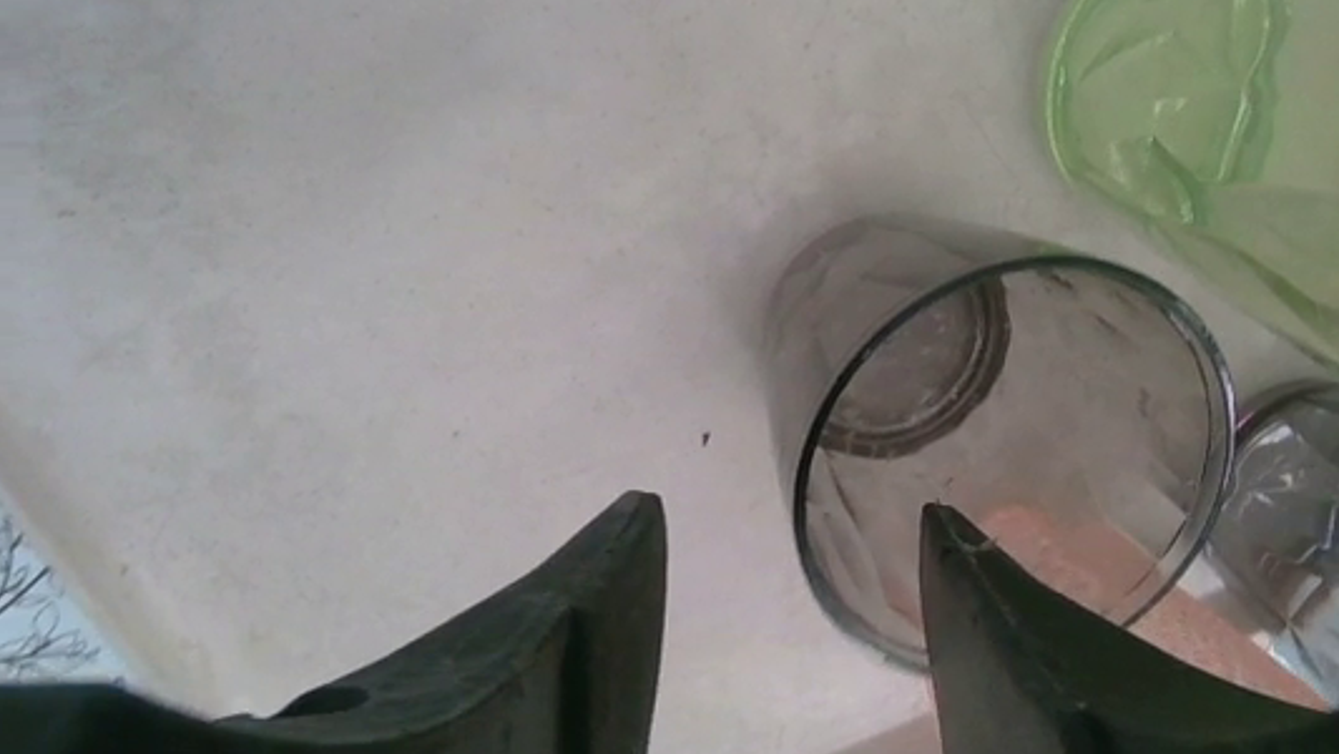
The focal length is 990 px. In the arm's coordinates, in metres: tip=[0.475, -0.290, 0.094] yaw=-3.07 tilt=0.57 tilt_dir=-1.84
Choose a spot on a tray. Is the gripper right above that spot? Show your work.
Tray: pixel (365, 167)
Going straight down, the gripper lands at: (722, 369)
Error right in the picture ~ -0.069 m
Error up in the picture ~ 0.046 m
Picture right, in the arm's axes = (cos(yaw), sin(yaw)) = (cos(-3.07), sin(-3.07)) = (-0.997, -0.072)
Picture up, in the arm's axes = (-sin(yaw), cos(yaw)) = (0.072, -0.997)
Move = error right * picture right + error up * picture up = -0.069 * (-0.997, -0.072) + 0.046 * (0.072, -0.997) = (0.072, -0.041) m
New position = tip + move = (0.475, -0.290) + (0.072, -0.041) = (0.547, -0.331) m
Distance to move = sqrt(0.072**2 + (-0.041)**2) = 0.083 m
Lined up (within 0.02 m)? 0.083 >= 0.02, so no
